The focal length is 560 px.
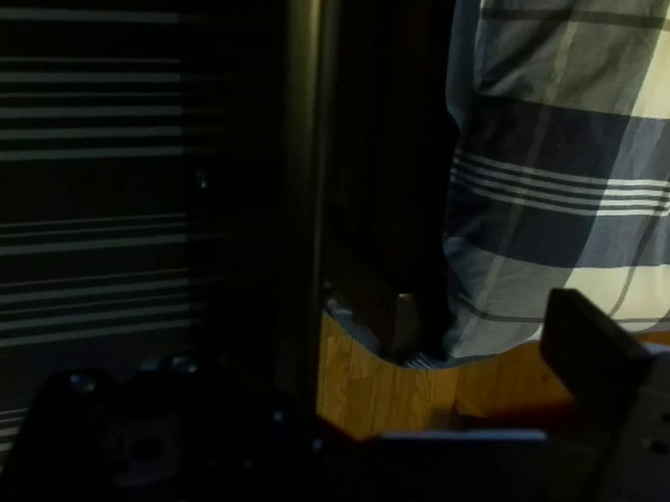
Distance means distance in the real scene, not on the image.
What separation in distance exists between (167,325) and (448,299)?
466 millimetres

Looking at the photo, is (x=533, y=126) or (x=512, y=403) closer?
(x=533, y=126)

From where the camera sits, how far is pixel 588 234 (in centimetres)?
59.6

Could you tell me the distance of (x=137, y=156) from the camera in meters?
0.240

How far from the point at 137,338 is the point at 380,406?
1260 mm

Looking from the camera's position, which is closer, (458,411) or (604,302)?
(604,302)

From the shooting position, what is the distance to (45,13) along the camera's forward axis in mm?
207

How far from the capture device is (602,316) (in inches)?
5.70

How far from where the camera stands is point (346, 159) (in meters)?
0.902

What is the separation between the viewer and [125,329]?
0.888 feet

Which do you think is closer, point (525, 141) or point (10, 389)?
point (10, 389)

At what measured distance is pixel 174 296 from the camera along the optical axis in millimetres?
273

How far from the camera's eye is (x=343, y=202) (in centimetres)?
93.0

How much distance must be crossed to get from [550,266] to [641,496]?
0.564 metres

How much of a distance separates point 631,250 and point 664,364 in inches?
21.93

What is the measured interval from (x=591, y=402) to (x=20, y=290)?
0.229 metres

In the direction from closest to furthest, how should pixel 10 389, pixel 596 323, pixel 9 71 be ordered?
pixel 596 323 < pixel 9 71 < pixel 10 389

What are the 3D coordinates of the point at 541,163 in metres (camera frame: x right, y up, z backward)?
(0.197, 0.084, -0.564)

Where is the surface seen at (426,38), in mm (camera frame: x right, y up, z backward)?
(102, 243, -656)

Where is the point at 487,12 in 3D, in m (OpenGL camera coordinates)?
(0.143, 0.227, -0.552)

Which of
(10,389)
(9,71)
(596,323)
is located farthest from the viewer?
(10,389)

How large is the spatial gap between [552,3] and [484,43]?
6.9 centimetres

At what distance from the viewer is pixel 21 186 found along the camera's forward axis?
22.8 centimetres
